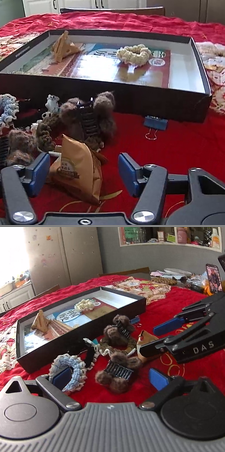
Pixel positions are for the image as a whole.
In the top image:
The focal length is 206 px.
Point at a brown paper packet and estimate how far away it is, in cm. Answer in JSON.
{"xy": [64, 46], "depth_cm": 36.9}
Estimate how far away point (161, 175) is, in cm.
8.3
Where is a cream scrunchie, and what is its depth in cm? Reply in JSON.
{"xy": [134, 54], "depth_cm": 31.6}
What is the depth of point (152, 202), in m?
0.063
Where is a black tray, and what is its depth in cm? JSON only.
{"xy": [200, 66], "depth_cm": 26.6}
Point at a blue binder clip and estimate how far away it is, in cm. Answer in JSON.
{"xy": [155, 123], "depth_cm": 22.0}
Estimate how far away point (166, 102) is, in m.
0.217
